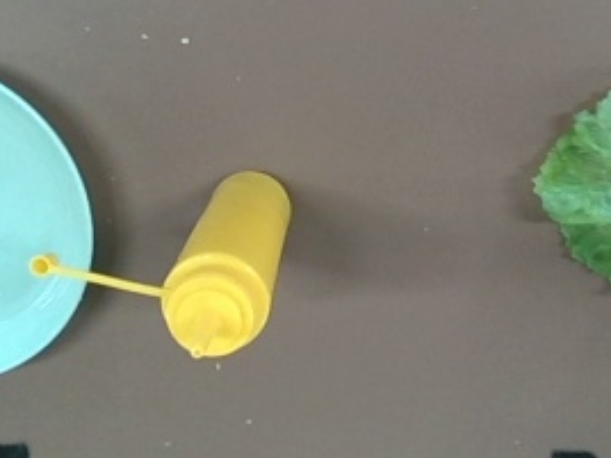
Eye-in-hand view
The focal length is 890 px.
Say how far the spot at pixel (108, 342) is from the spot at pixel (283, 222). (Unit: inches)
6.2
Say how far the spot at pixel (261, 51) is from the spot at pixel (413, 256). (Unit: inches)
5.9
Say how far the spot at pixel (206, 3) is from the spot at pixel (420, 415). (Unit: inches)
11.2
